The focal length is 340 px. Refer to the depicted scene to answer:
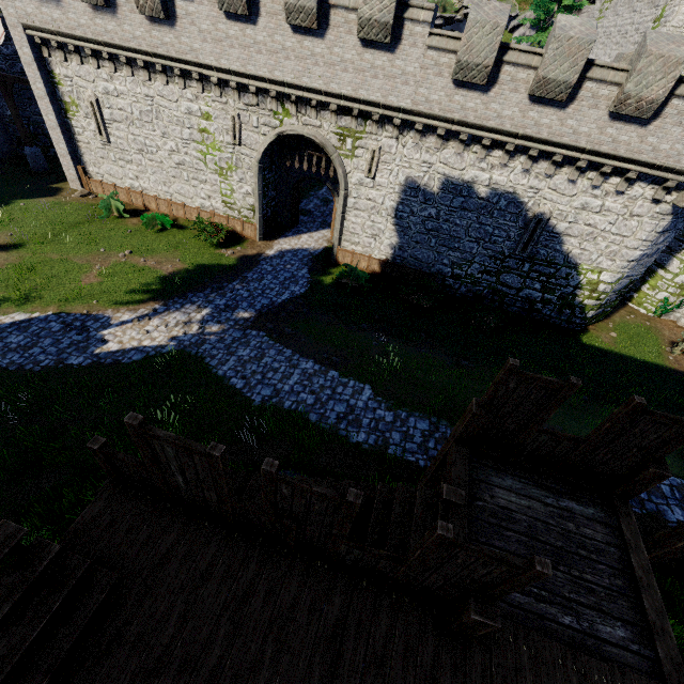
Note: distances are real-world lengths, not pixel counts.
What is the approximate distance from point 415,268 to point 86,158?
21.7 meters

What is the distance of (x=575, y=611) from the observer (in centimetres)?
504

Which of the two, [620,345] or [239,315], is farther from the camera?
[620,345]

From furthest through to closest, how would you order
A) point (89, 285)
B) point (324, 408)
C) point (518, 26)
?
1. point (518, 26)
2. point (89, 285)
3. point (324, 408)

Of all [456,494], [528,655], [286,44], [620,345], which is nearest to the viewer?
[528,655]

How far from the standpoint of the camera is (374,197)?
58.7ft

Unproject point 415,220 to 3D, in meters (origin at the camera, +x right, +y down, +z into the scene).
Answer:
(3.87, -6.42, 18.09)

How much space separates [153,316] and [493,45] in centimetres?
1718

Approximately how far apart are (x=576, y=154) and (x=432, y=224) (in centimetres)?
647

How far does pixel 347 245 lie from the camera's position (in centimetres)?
2009

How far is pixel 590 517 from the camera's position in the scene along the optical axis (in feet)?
20.1

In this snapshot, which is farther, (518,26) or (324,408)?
(518,26)

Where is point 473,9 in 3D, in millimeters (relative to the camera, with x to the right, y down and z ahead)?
(4728, -11925, 12250)

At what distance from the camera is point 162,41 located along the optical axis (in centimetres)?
1577

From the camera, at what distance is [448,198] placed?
16.9 meters

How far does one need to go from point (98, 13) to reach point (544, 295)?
25.8m

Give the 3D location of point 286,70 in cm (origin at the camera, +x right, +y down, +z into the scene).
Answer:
(-242, -1197, 1505)

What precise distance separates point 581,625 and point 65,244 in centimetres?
2462

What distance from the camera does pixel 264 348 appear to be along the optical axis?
14.5 metres

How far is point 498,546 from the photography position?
5.56 meters

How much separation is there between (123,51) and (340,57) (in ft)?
36.4

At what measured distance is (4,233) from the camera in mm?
18047
